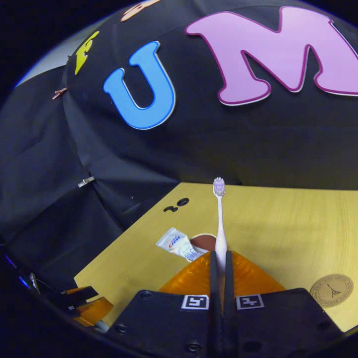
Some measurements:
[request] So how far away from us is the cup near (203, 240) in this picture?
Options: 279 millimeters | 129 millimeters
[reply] 279 millimeters
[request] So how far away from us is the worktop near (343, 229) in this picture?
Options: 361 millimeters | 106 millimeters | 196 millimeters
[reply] 196 millimeters
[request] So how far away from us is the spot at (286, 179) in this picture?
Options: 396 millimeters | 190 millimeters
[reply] 396 millimeters
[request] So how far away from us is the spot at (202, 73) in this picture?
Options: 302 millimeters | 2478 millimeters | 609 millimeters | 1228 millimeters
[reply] 302 millimeters
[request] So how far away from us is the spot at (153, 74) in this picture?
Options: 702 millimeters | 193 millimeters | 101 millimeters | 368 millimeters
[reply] 368 millimeters
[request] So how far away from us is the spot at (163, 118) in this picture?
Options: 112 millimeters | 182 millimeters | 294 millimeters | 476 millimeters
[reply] 476 millimeters
